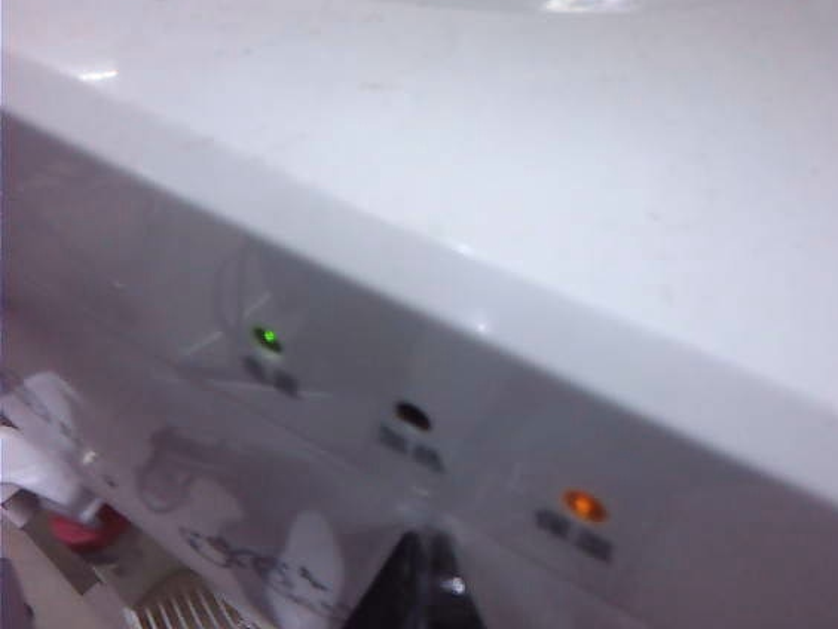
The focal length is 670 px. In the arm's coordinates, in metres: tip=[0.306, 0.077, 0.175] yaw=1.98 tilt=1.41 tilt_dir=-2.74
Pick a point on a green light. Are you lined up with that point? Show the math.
Green light: at (266, 339)
Spot straight below the gripper: (420, 533)
Offset right in the image ≈ -0.022 m
Offset up in the image ≈ 0.016 m
Image right, in the arm's axes = (cos(yaw), sin(yaw)) = (cos(1.98), sin(1.98)) = (-0.398, 0.917)
Image up, in the arm's axes = (-sin(yaw), cos(yaw)) = (-0.917, -0.398)
Move = offset right × image right + offset up × image up = -0.022 × (-0.398, 0.917) + 0.016 × (-0.917, -0.398) = (-0.006, -0.027) m
New position = tip + move = (0.306, 0.077) + (-0.006, -0.027) = (0.300, 0.050) m
Length of the move = √((-0.006)² + (-0.027)²) = 0.028 m
Lined up (within 0.02 m)? 0.028 ≥ 0.02, so no
